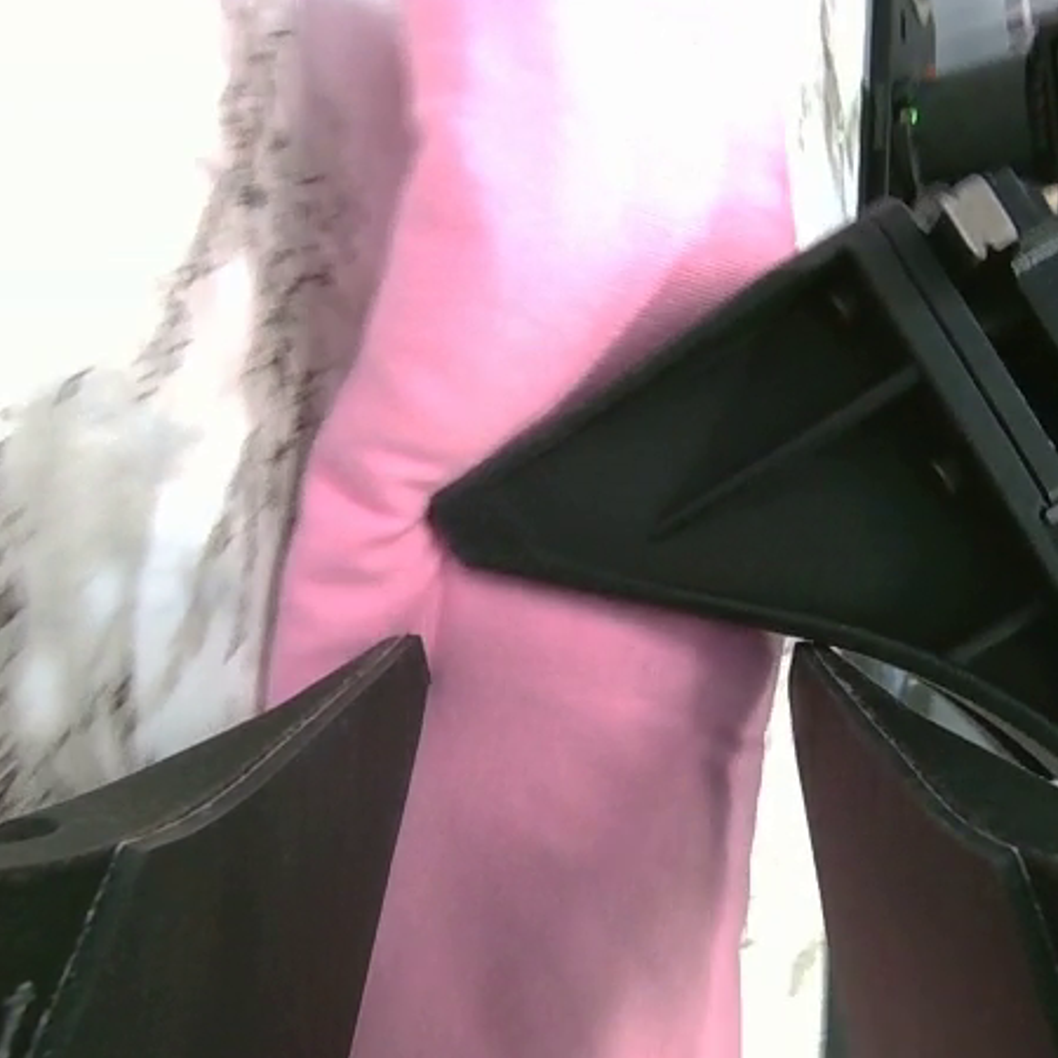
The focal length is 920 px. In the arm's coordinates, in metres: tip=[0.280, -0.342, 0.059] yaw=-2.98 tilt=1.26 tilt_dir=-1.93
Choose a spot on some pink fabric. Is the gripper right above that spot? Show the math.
Pink fabric: pixel (596, 191)
Spot straight below the gripper: (601, 660)
Error right in the image ≈ -0.012 m
Error up in the image ≈ 0.073 m
Image right, in the arm's axes = (cos(yaw), sin(yaw)) = (cos(-2.98), sin(-2.98)) = (-0.987, -0.161)
Image up, in the arm's axes = (-sin(yaw), cos(yaw)) = (0.161, -0.987)
Move = error right × image right + error up × image up = -0.012 × (-0.987, -0.161) + 0.073 × (0.161, -0.987) = (0.024, -0.070) m
Goal = tip + move = (0.280, -0.342) + (0.024, -0.070) = (0.304, -0.412) m
Length of the move = √(0.024² + (-0.070)²) = 0.074 m
Lined up (within 0.02 m)? 0.074 ≥ 0.02, so no
